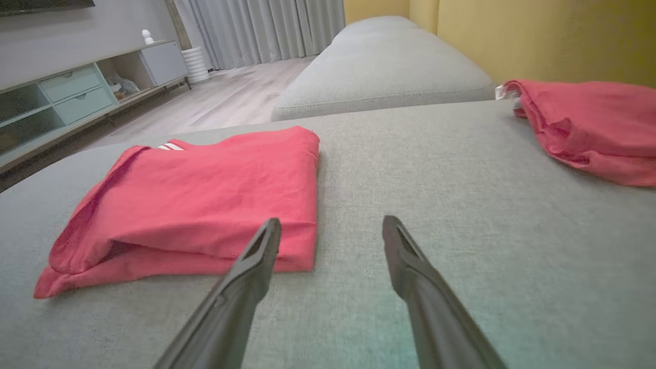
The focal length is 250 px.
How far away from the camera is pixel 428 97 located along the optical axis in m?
0.545

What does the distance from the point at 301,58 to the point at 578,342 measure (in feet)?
12.349

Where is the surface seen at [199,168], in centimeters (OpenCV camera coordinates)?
(-10.9, -3.1, 21.3)

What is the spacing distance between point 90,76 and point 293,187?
8.051 ft

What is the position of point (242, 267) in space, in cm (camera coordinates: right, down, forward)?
(-2.8, 2.0, 8.2)

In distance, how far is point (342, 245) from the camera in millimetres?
178

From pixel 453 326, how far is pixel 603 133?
9.44 inches

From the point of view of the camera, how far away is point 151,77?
2.257 metres

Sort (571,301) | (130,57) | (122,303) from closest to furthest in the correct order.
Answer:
(571,301)
(122,303)
(130,57)

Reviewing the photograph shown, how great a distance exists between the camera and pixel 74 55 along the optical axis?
187.2 centimetres

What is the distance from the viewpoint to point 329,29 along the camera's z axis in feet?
10.216

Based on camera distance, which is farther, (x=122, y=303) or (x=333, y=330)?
(x=122, y=303)

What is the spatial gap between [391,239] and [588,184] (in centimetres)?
20.3

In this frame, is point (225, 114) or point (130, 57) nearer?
point (225, 114)

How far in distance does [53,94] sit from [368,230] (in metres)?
2.327

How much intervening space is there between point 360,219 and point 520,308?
10.9cm

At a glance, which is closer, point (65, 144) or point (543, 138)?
point (543, 138)

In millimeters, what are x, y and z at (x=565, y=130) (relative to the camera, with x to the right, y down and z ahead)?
(202, -63, 208)

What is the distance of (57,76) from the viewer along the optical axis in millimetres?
1524

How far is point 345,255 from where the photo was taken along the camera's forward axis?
17.1cm

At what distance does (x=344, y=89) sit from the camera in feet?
1.971

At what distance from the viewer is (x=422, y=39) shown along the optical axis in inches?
37.05

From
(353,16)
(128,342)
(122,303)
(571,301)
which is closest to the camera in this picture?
(571,301)
